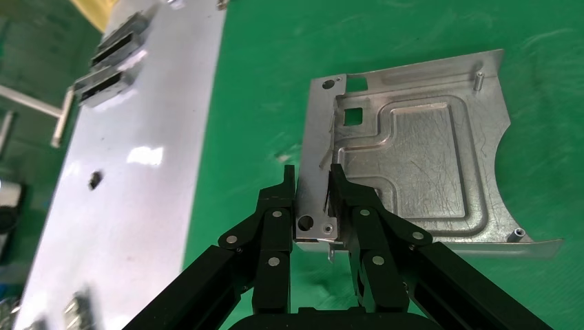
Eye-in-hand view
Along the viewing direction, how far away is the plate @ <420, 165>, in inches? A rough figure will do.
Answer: 7 in
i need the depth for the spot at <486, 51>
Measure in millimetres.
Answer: 184 mm
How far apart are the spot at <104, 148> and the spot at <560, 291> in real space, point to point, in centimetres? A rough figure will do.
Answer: 60 cm
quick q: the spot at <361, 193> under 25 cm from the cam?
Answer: yes
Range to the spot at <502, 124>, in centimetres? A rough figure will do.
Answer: 17 cm
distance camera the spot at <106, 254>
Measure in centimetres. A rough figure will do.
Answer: 42 cm
